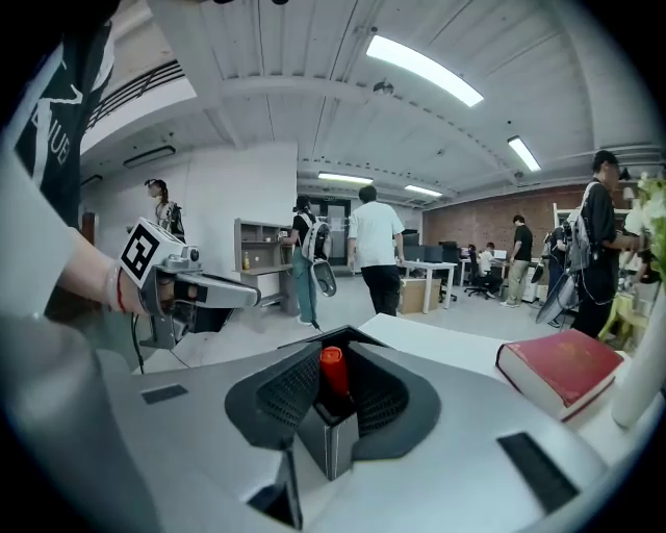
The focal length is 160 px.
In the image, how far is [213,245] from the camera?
2.239 m

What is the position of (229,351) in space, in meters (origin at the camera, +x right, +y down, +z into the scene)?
(-1.069, 0.874, 1.325)

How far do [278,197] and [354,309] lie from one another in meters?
2.213

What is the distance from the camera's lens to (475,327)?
1.579 m

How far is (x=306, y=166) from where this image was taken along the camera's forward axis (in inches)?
120.86

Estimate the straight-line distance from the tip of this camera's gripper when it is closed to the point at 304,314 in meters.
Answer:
1.897

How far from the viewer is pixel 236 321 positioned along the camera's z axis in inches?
76.46

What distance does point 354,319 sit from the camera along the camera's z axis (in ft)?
6.908

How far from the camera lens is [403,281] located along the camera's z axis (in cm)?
211.1

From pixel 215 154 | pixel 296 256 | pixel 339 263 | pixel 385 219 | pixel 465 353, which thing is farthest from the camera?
pixel 339 263

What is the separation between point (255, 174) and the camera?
2248 mm

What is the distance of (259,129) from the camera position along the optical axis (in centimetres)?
189.8

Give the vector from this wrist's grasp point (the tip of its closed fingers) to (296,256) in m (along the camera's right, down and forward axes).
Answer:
(-0.427, -0.164, 1.672)

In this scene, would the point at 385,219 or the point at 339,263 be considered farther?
the point at 339,263

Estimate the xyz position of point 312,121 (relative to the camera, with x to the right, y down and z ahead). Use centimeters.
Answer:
(-31.3, -216.7, 184.5)

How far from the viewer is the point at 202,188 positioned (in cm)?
203.4

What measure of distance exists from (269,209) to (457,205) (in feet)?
16.733

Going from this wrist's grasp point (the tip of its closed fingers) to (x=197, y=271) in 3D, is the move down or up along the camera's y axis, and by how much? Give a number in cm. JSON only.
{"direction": "up", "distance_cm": 4.6}

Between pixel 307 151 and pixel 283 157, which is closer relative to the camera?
pixel 283 157

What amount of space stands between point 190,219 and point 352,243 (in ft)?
8.826

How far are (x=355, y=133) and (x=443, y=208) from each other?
12.888ft

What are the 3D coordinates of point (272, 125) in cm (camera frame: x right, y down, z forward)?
(-94.6, -216.5, 184.3)

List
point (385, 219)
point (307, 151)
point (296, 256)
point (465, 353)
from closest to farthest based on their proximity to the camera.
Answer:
point (465, 353) → point (385, 219) → point (296, 256) → point (307, 151)

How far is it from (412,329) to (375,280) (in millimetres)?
1172

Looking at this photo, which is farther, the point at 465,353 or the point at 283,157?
the point at 283,157

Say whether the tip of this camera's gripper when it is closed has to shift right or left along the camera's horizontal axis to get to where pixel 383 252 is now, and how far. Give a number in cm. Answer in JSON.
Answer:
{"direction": "right", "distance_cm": 48.8}

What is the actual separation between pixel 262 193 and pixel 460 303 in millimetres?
3979
